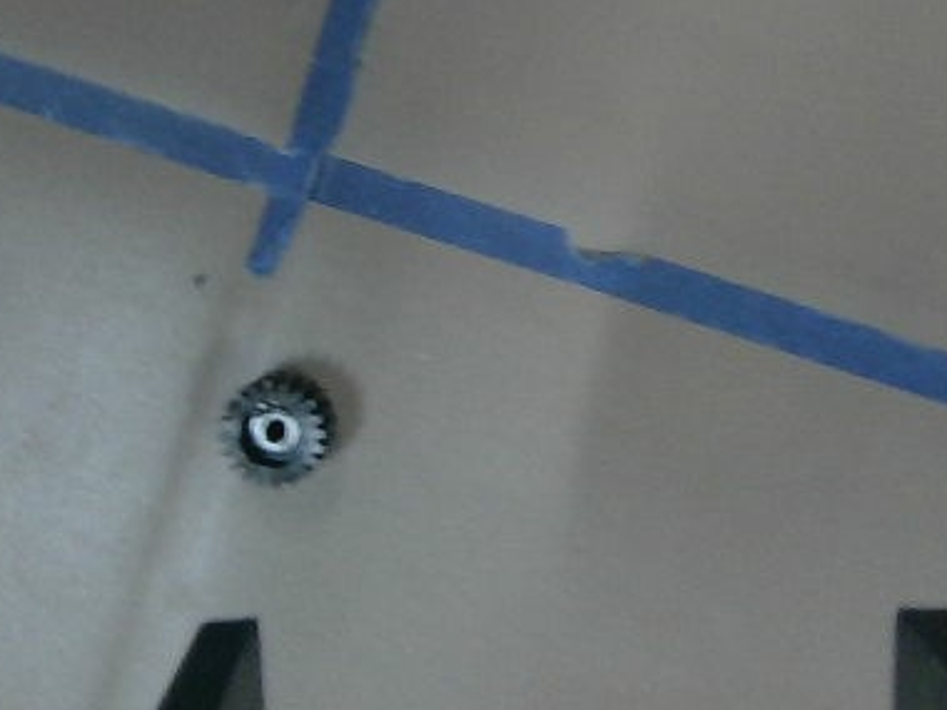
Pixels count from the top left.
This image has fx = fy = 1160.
<question>How big is the gap between the gripper tips and the bearing gear in millimetres?</question>
<answer>94 millimeters.</answer>
